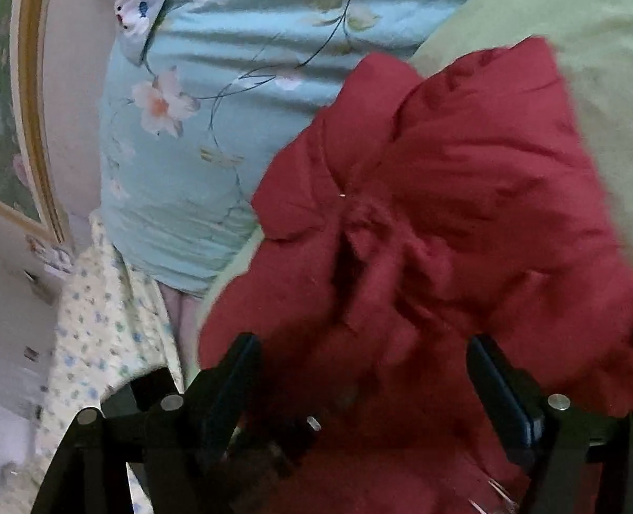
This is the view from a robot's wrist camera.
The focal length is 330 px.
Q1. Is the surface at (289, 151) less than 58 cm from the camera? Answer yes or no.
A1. Yes.

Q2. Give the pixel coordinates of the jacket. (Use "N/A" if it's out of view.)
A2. (449, 204)

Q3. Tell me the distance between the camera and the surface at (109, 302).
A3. I'd estimate 68.1 cm.

